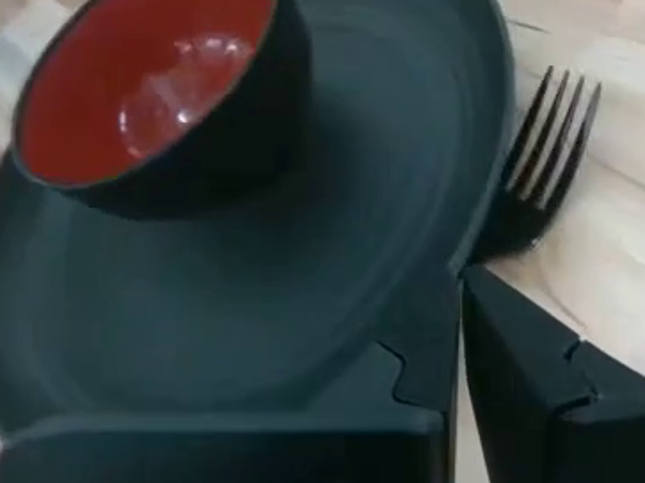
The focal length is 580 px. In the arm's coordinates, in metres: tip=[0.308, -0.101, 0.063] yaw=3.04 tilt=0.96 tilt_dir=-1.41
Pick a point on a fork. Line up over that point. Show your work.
Fork: at (539, 157)
Going straight down, the gripper lands at: (531, 384)
Error right in the picture ≈ 0.012 m
Error up in the picture ≈ 0.077 m
Picture right, in the arm's axes = (cos(yaw), sin(yaw)) = (cos(3.04), sin(3.04)) = (-0.995, 0.101)
Picture up, in the arm's axes = (-sin(yaw), cos(yaw)) = (-0.101, -0.995)
Move = error right × picture right + error up × picture up = 0.012 × (-0.995, 0.101) + 0.077 × (-0.101, -0.995) = (-0.020, -0.075) m
Goal = tip + move = (0.308, -0.101) + (-0.020, -0.075) = (0.288, -0.176) m
Distance to move = √((-0.020)² + (-0.075)²) = 0.078 m
Already lined up (within 0.02 m)? 0.078 ≥ 0.02, so no
